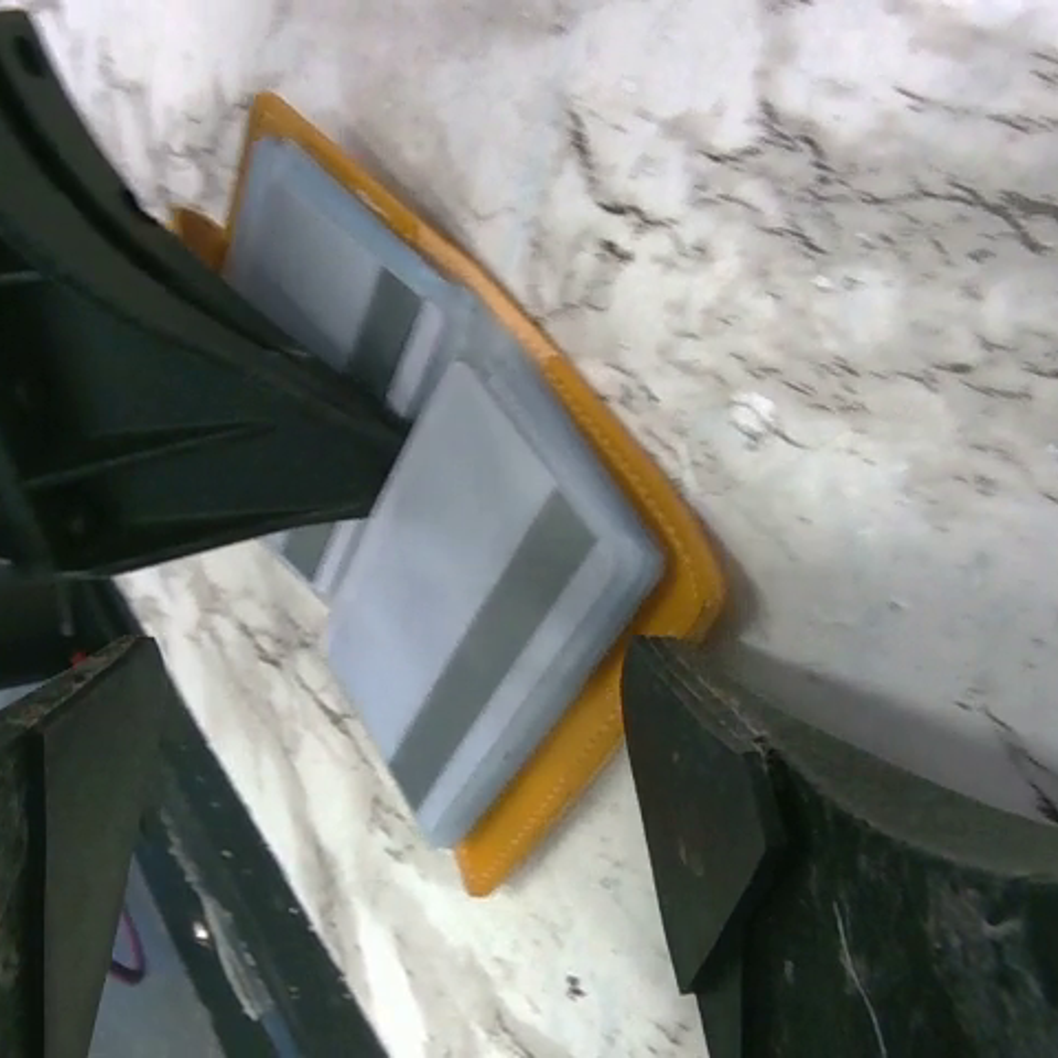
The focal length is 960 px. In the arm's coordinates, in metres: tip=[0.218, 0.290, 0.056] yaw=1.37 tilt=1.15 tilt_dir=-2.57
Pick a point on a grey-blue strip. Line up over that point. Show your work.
Grey-blue strip: pixel (556, 545)
Spot straight below the gripper: (545, 624)
Gap right in the picture ≈ 0.003 m
Gap up in the picture ≈ 0.015 m
Picture right, in the arm's axes = (cos(yaw), sin(yaw)) = (cos(1.37), sin(1.37)) = (0.199, 0.980)
Picture up, in the arm's axes = (-sin(yaw), cos(yaw)) = (-0.980, 0.199)
Move = gap right * picture right + gap up * picture up = 0.003 * (0.199, 0.980) + 0.015 * (-0.980, 0.199) = (-0.014, 0.006) m
Goal = tip + move = (0.218, 0.290) + (-0.014, 0.006) = (0.204, 0.296) m
Distance to move = sqrt((-0.014)^2 + 0.006^2) = 0.015 m
Lined up before the move (within 0.02 m)? 0.015 < 0.02, so yes
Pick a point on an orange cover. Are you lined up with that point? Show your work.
Orange cover: pixel (679, 611)
Spot straight below the gripper: (545, 624)
Gap right in the picture ≈ 0.024 m
Gap up in the picture ≈ 0.007 m
Picture right, in the arm's axes = (cos(yaw), sin(yaw)) = (cos(1.37), sin(1.37)) = (0.199, 0.980)
Picture up, in the arm's axes = (-sin(yaw), cos(yaw)) = (-0.980, 0.199)
Move = gap right * picture right + gap up * picture up = 0.024 * (0.199, 0.980) + 0.007 * (-0.980, 0.199) = (-0.002, 0.025) m
Goal = tip + move = (0.218, 0.290) + (-0.002, 0.025) = (0.216, 0.315) m
Distance to move = sqrt((-0.002)^2 + 0.025^2) = 0.025 m
Lined up (within 0.02 m)? 0.025 >= 0.02, so no
